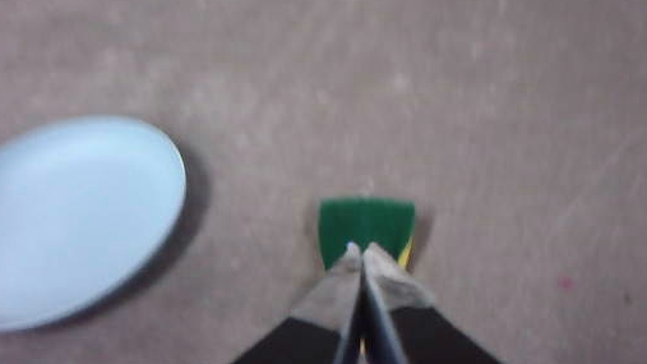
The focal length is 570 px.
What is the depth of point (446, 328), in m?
0.094
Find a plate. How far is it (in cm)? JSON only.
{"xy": [61, 219], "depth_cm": 45.4}
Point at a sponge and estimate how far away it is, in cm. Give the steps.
Location: (366, 224)
Edges: (318, 233), (414, 233)
Size in pixels = 414 - 318 = 96 px
Actual size ≈ 6.5 cm
Distance from the camera = focal length × actual size / size in pixels = 570 × 6.5 / 96 = 38.6 cm
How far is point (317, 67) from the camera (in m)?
0.570
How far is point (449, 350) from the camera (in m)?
0.087
